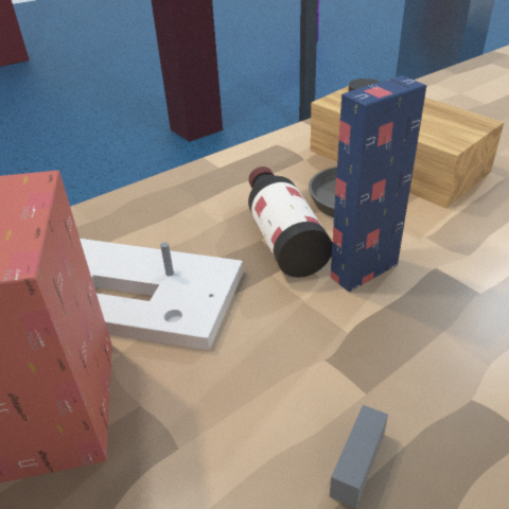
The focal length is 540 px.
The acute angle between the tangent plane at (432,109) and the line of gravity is 90 degrees.
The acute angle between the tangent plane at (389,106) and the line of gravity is 0 degrees.
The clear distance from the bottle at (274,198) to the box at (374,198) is 0.7cm.
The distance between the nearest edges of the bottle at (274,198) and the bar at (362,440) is 17.1cm.
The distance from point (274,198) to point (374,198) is 12.0cm.
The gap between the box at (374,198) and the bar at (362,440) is 14.5cm.
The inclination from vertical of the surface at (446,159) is 1 degree.
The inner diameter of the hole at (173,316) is 1.6cm.
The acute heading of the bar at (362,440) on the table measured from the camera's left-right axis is 62 degrees.
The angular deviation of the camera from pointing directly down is 52 degrees.
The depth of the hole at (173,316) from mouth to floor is 0.7cm.
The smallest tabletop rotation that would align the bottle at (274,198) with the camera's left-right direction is 74 degrees.
